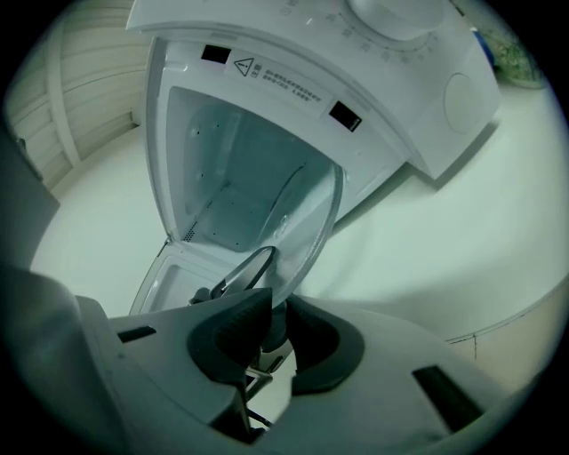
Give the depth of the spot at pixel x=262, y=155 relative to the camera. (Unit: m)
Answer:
It's roughly 0.343 m from the lens.
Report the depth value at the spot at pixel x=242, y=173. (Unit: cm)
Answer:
Maybe 38.9 cm.
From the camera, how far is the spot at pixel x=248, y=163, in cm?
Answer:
36.3 cm, roughly.
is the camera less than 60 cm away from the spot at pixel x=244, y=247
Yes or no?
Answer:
yes
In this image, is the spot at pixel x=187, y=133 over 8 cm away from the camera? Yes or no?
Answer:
yes
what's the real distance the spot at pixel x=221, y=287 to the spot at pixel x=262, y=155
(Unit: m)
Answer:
Approximately 0.333 m.
